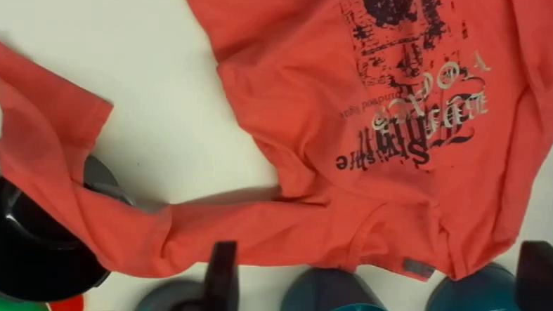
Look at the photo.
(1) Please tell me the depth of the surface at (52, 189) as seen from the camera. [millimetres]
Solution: 365
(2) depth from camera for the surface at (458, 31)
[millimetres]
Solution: 501
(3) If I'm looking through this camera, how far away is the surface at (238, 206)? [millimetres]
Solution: 496
